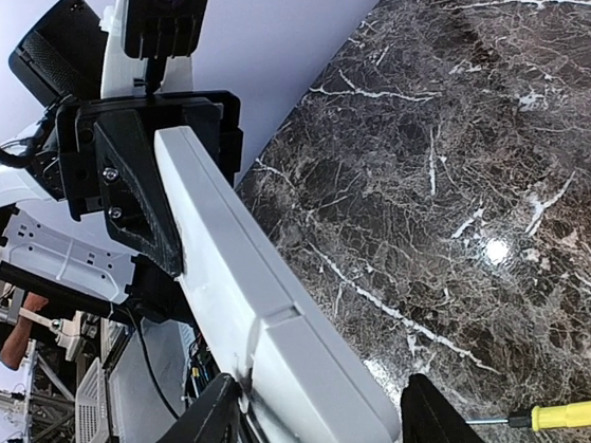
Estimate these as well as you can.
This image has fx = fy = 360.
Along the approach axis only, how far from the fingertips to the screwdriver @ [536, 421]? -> Around 4.7 centimeters
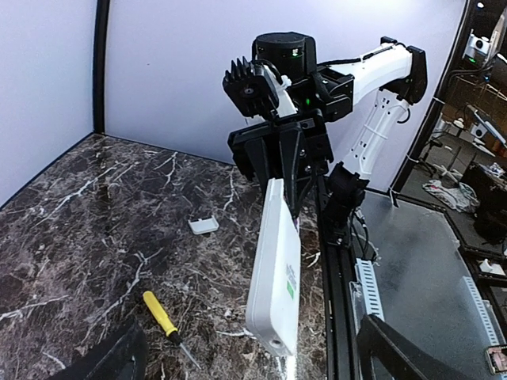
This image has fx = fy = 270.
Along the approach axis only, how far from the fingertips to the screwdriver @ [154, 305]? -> Around 20.3 centimeters
